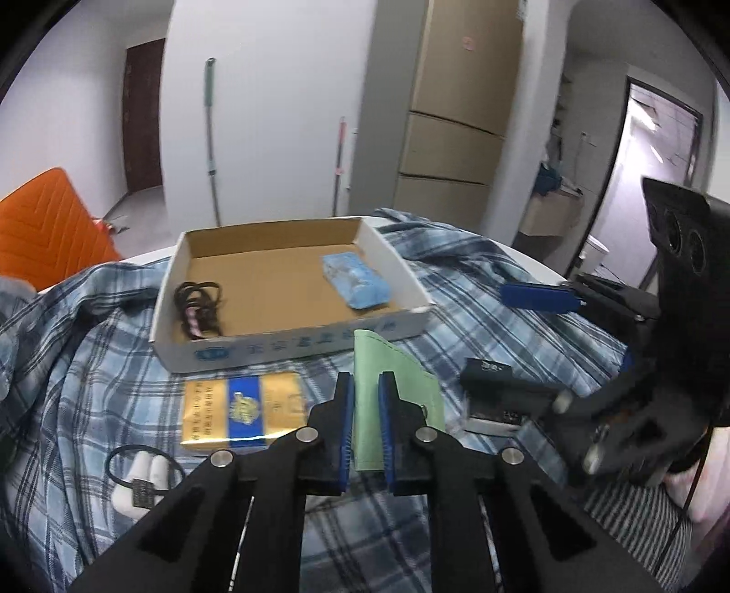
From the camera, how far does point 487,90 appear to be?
79.8 cm

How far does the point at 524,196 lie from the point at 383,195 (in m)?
0.946

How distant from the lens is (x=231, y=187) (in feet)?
3.718

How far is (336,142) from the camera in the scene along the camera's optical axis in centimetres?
121.7

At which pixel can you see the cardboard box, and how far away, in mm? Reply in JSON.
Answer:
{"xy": [292, 350], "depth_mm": 216}

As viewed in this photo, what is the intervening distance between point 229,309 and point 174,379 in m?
0.091

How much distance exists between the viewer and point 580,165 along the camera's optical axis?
5.379ft

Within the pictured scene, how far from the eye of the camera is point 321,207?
1425 millimetres

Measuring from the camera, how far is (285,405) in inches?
6.71

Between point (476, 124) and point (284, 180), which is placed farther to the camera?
point (284, 180)

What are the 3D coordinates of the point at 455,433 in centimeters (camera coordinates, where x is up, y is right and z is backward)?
(-9.4, 6.8, -18.9)

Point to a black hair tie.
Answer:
[138,479]

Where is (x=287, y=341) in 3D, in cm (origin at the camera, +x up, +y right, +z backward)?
(-2.6, -5.9, -20.7)

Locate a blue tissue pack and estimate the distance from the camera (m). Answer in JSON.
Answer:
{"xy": [357, 278], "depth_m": 0.278}

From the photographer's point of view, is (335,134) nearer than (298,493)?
No

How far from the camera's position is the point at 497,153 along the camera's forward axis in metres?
1.033

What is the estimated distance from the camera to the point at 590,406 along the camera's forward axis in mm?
76

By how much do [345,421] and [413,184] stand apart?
3.475 ft

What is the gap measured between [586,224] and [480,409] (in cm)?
255.8

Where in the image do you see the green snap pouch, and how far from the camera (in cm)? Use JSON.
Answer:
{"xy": [369, 395], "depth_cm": 12.0}
